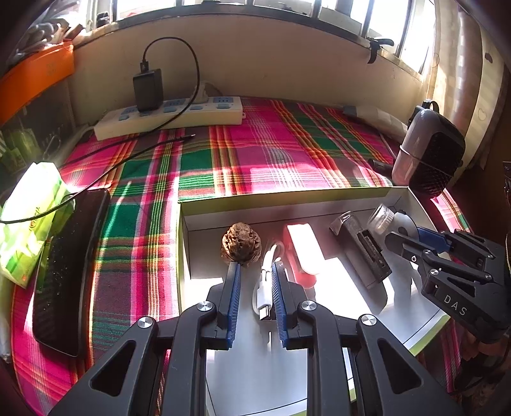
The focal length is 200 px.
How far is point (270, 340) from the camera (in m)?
0.11
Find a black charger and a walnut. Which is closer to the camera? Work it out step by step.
Black charger: pixel (148, 84), depth: about 21.4 cm
Walnut: pixel (240, 242), depth: about 12.3 cm
Compare the depths: 12.3 < 21.4
Closer: walnut
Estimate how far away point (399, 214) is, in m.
0.15
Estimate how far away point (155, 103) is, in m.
0.24
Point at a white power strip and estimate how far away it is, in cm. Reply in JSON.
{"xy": [220, 110], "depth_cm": 25.9}
